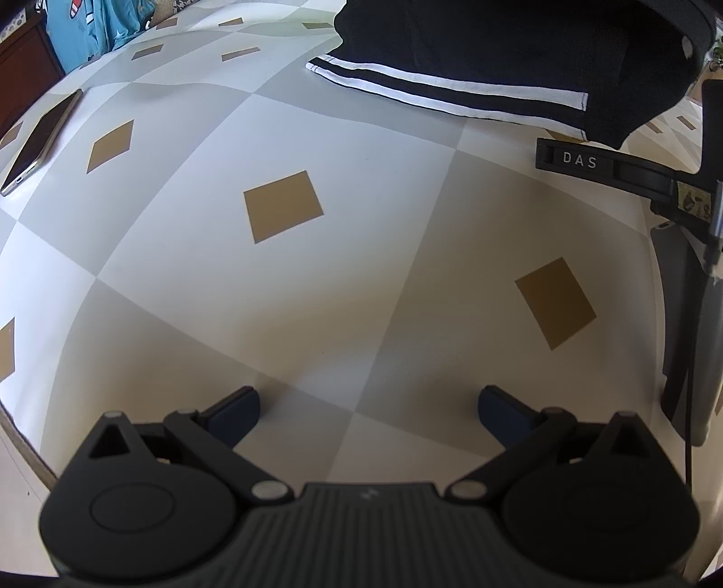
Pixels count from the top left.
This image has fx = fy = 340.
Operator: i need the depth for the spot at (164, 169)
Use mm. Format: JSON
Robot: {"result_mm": 184}
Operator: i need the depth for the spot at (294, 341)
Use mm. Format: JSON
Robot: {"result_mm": 154}
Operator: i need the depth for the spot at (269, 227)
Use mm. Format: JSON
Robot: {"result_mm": 178}
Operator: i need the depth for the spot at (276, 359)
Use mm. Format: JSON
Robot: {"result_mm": 151}
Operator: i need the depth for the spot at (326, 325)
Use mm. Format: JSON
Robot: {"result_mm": 158}
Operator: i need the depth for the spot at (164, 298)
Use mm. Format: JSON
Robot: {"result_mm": 155}
